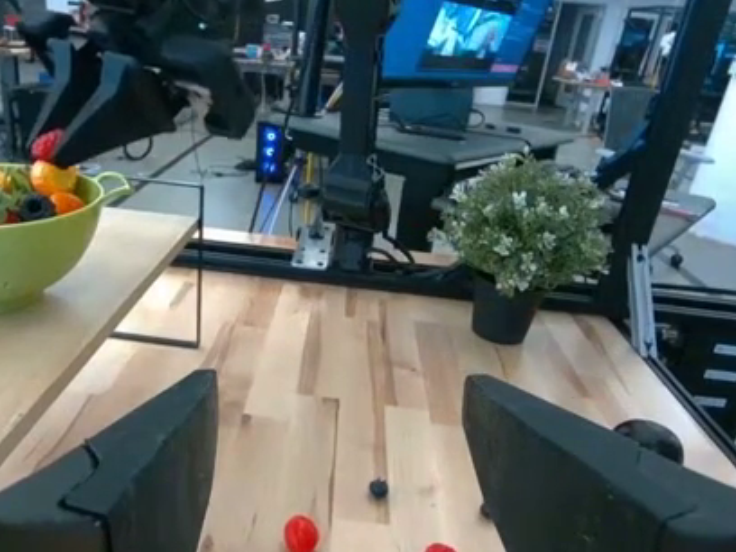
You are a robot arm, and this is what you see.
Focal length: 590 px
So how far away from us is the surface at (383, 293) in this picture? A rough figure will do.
about 79 centimetres
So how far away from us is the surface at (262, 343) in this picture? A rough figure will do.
about 64 centimetres
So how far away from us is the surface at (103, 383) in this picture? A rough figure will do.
about 53 centimetres
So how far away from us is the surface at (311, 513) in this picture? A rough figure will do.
about 44 centimetres
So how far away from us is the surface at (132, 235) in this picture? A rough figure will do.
about 47 centimetres
